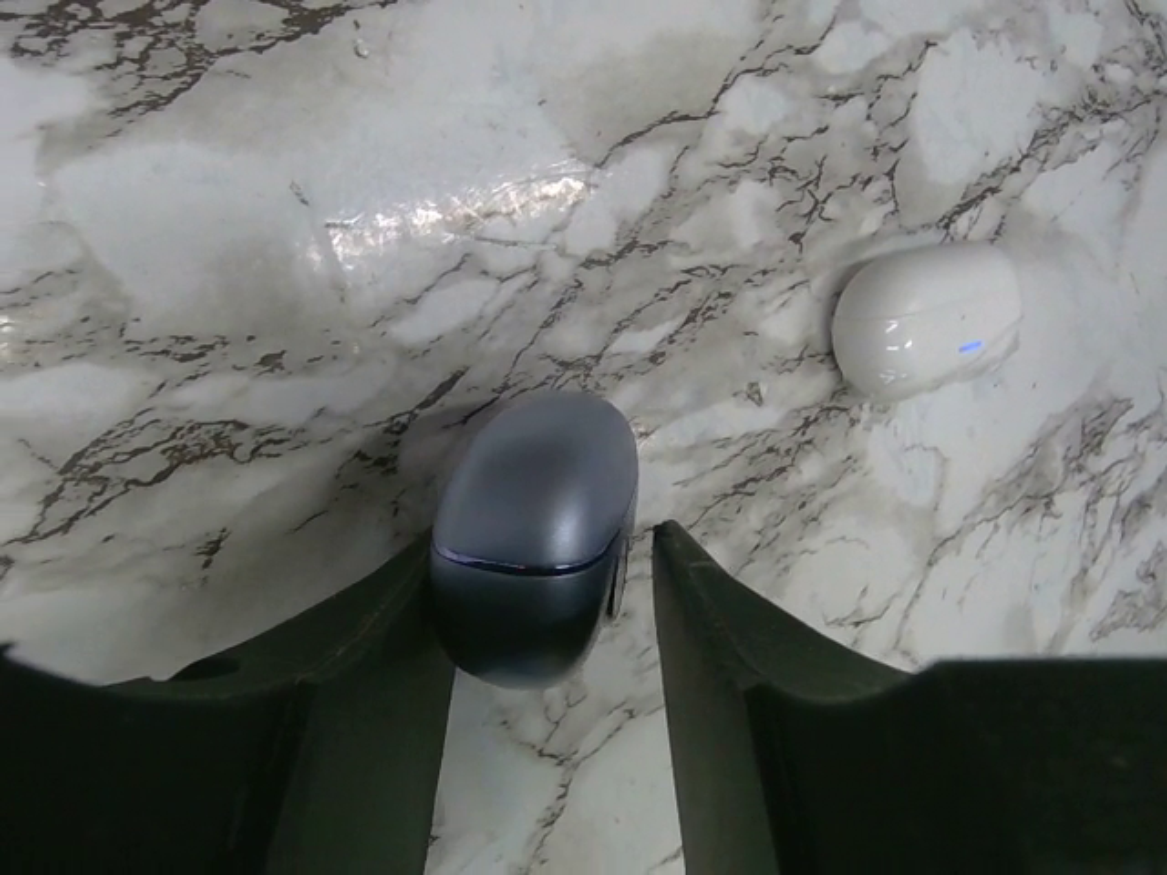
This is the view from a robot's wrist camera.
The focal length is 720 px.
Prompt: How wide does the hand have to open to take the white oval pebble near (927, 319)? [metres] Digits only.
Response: 0.037

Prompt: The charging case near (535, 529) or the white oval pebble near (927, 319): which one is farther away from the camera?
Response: white oval pebble

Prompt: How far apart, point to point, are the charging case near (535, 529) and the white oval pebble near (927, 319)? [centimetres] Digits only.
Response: 12.9

